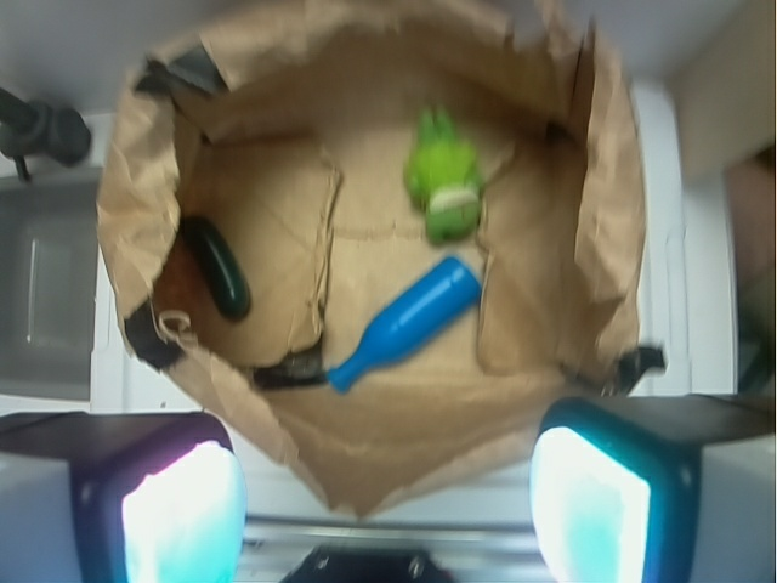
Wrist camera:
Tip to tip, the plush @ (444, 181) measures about 86 millimetres.
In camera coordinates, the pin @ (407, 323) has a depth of 247 millimetres.
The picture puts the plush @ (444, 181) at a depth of 248 millimetres.
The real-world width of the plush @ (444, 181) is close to 48 millimetres.
